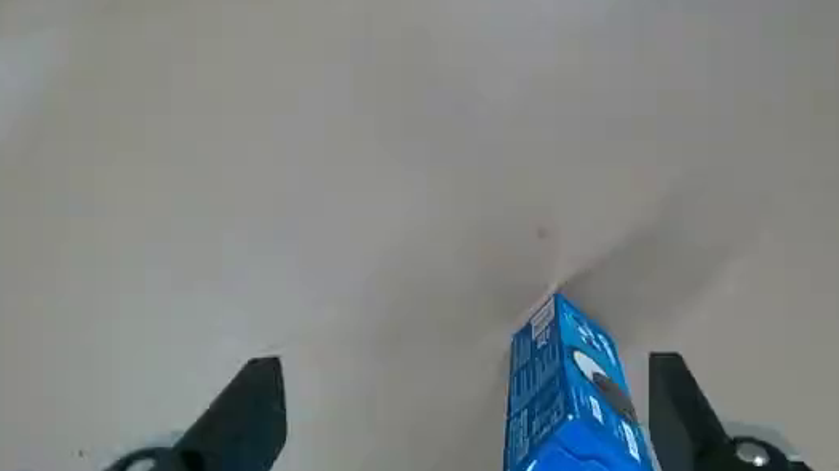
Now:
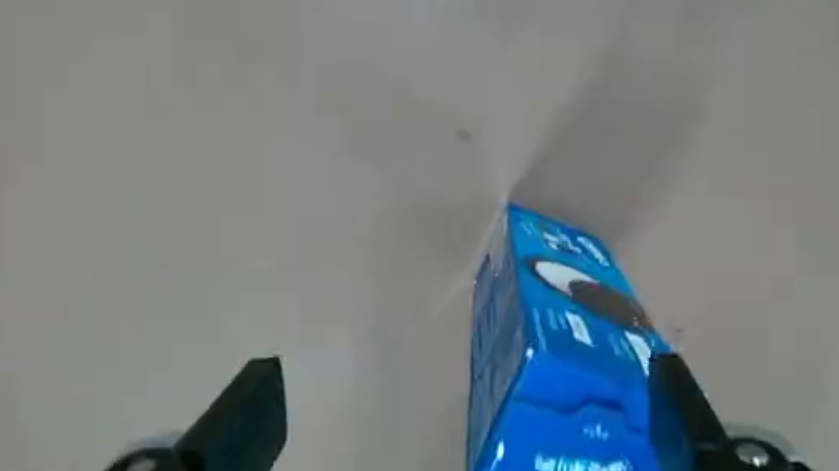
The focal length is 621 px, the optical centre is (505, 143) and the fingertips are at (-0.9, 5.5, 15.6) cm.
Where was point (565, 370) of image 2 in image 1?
[586, 434]
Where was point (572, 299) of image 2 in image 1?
[593, 386]
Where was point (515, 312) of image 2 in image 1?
[557, 383]
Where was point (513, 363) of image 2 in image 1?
[553, 417]
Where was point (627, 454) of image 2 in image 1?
out of view
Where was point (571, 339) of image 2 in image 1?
[591, 415]
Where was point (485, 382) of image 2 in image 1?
[522, 420]
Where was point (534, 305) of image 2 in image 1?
[572, 384]
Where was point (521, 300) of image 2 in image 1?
[564, 377]
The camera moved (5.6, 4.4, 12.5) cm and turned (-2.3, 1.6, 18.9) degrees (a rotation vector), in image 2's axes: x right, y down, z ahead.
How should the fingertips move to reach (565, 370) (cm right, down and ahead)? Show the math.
Match in image 1: (586, 434)
Lens distortion: small
Corrected for the turn = (586, 434) rotated by (2.3, -1.6, -18.9) degrees = (651, 365)
Disparity in x = 651 - 565 = 86 px
Pixels from centre = 651 - 505 = 146 px
Depth = (focal length * move right - pixels from centre * move ahead) / disparity = (621 * 5.6 - 146 * 12.5) / 86 = (3477.6 - 1825) / 86 = 1652.6 / 86 = 19.2 cm
Right of the camera = (x - centre x) * depth / focal length = (565 - 505) * 19.2 / 621 = 1.9 cm
Down from the camera = (y - centre y) * depth / focal length = (370 - 143) * 19.2 / 621 = 7.0 cm
From the fingertips = (right, down, depth) - fingertips = (1.9, 7.0, 19.2) - (-0.9, 5.5, 15.6) = (2.8, 1.5, 3.6) cm
Between the fingers? no
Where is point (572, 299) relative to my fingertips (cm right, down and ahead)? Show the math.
Match in image 1: (593, 386)
Lens distortion: small
Corrected for the turn = (593, 386) rotated by (2.3, -1.6, -18.9) degrees = (643, 319)
Disparity in x = 643 - 572 = 71 px
Pixels from centre = 643 - 505 = 138 px
Depth = (focal length * move right - pixels from centre * move ahead) / disparity = (621 * 5.6 - 138 * 12.5) / 71 = (3477.6 - 1725) / 71 = 1752.6 / 71 = 24.7 cm
Right of the camera = (x - centre x) * depth / focal length = (572 - 505) * 24.7 / 621 = 2.7 cm
Down from the camera = (y - centre y) * depth / focal length = (299 - 143) * 24.7 / 621 = 6.2 cm
From the fingertips = (right, down, depth) - fingertips = (2.7, 6.2, 24.7) - (-0.9, 5.5, 15.6) = (3.6, 0.7, 9.1) cm
Between the fingers? no
